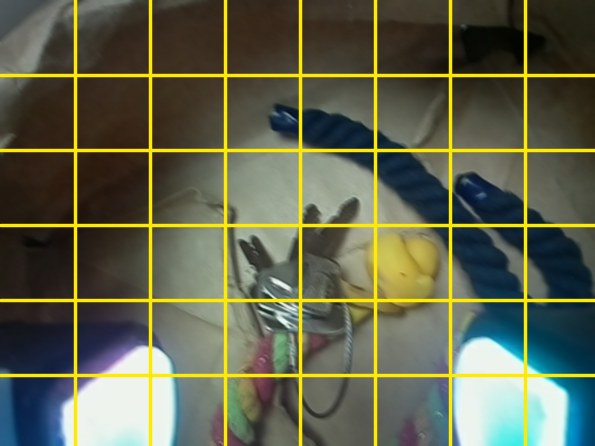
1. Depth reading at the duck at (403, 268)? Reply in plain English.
15.2 centimetres or so.
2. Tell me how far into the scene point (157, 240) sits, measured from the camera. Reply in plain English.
Estimated at 19.2 centimetres.
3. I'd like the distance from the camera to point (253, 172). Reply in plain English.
The depth is 19.5 centimetres.
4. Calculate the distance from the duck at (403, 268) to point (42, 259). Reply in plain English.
17.2 centimetres or so.
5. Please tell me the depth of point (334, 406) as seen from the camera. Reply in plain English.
It's roughly 17.0 centimetres from the lens.
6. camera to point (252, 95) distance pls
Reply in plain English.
Around 18.7 centimetres.
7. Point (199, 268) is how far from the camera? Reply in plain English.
I'd say 18.7 centimetres.
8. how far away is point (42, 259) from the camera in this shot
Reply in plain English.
The depth is 18.7 centimetres.
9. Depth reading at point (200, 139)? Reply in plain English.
Around 19.3 centimetres.
